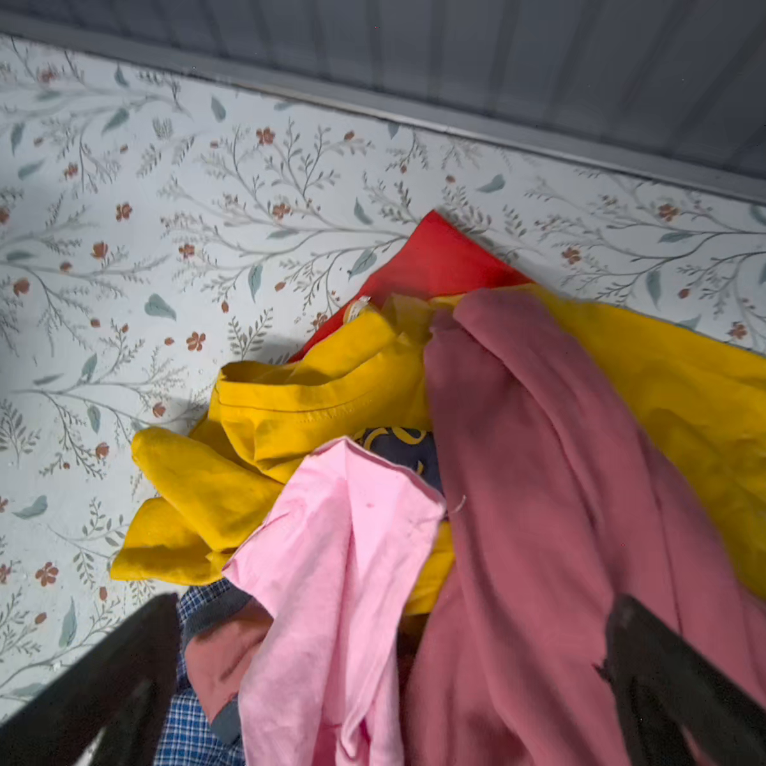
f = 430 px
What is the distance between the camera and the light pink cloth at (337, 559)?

about 8.5 inches

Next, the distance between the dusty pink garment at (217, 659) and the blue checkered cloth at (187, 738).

about 2.0 inches

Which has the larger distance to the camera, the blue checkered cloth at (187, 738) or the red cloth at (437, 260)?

the red cloth

